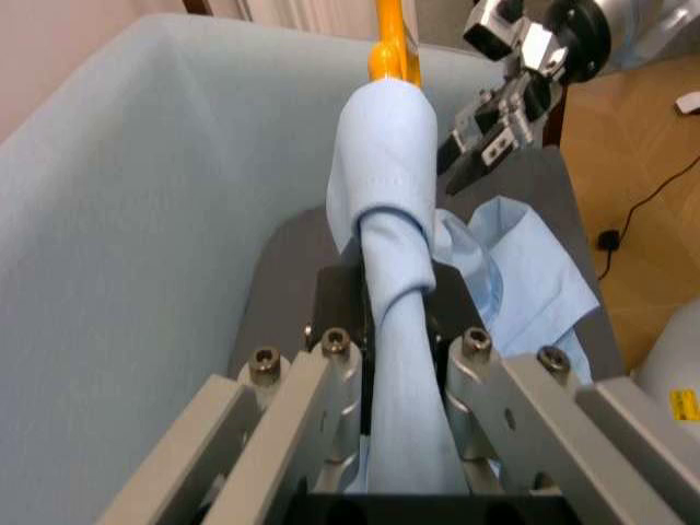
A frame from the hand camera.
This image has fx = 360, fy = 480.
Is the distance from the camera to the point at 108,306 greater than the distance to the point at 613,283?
No.
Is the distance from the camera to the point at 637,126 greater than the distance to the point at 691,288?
Yes.
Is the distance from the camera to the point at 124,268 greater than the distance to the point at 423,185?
Yes.
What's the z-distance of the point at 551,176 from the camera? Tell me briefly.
Roughly 24.4 inches from the viewpoint.
